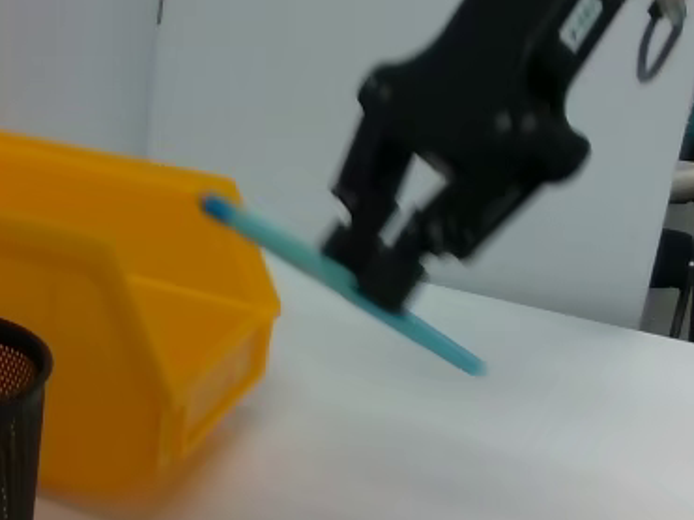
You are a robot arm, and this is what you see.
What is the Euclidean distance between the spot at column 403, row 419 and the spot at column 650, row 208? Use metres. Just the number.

0.305

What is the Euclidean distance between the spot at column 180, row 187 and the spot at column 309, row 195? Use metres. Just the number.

0.326

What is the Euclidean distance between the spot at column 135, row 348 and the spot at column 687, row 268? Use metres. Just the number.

1.971

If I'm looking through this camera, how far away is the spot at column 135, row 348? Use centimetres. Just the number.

44.9

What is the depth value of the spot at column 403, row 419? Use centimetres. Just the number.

62.0

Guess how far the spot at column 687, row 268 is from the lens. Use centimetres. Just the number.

227.7

